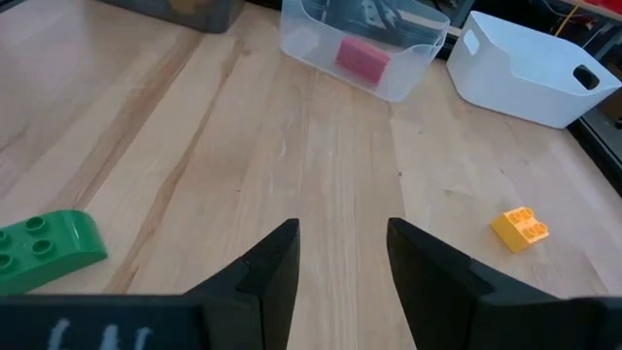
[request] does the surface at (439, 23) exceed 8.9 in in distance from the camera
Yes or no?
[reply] Yes
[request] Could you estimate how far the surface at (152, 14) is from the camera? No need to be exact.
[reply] 14 in
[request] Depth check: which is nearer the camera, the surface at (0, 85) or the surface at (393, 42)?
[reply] The surface at (0, 85)
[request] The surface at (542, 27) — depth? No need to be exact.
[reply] 87 in
